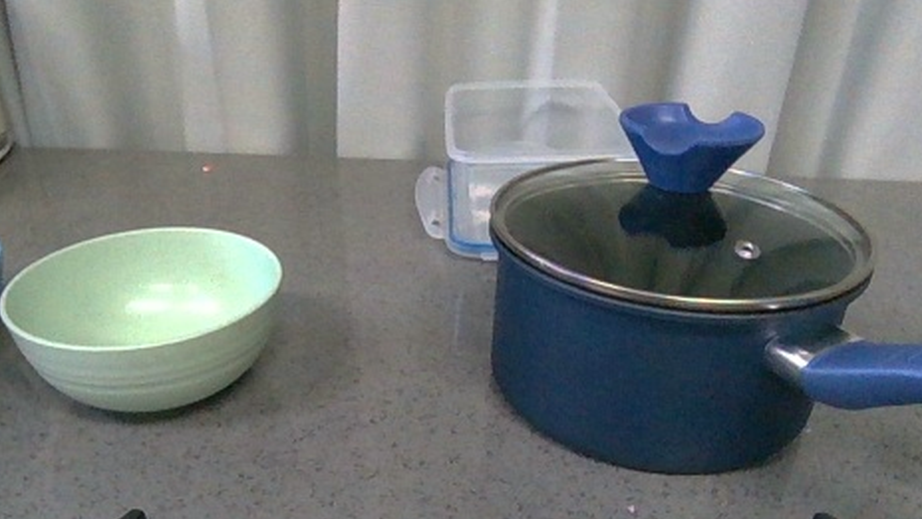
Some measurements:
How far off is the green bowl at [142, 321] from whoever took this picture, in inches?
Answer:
About 17.0 in.
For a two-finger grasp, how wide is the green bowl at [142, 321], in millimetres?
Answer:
Around 122 mm across.
